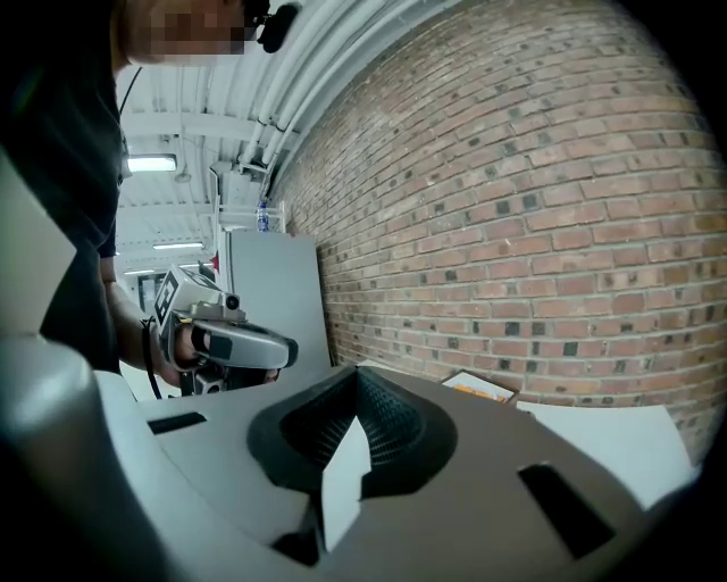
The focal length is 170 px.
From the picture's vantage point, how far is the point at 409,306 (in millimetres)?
677

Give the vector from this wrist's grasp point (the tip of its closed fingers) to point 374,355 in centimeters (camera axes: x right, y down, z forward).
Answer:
(7.7, 32.0, 76.0)

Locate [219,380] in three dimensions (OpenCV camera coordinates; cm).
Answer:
(-16.4, 11.1, 14.9)

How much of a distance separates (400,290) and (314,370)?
0.74 meters

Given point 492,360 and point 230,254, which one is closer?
point 492,360

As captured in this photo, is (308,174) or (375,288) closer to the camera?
(375,288)

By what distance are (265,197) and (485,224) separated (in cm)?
268.2

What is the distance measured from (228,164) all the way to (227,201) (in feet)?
2.20

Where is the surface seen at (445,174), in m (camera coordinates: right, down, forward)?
(0.294, -0.383, 0.497)

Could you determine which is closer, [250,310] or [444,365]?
[444,365]

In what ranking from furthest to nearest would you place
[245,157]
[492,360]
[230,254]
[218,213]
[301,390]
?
[245,157], [218,213], [230,254], [492,360], [301,390]

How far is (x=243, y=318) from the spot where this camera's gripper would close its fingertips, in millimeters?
180

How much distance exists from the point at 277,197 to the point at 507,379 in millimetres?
2575

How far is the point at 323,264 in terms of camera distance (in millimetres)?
1166

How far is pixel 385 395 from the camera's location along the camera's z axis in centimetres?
8.0

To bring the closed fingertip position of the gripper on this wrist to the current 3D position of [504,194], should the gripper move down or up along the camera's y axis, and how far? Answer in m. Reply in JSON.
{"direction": "up", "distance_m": 0.314}

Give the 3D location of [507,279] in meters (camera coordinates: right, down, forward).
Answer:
(0.423, -0.017, 0.407)

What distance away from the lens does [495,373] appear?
43.5 centimetres

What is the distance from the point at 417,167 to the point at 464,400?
2.425 feet

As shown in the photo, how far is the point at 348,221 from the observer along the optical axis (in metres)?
0.92

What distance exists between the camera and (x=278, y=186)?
1.87 metres

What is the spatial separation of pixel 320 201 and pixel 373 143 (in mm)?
544

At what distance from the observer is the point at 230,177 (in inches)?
62.77

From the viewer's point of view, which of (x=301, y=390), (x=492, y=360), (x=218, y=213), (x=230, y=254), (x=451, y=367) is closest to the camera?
(x=301, y=390)

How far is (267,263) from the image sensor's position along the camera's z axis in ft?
2.81

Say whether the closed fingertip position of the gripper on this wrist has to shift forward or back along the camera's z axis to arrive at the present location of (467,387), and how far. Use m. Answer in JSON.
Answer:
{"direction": "forward", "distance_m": 0.286}

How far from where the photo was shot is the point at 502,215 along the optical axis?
0.39 m
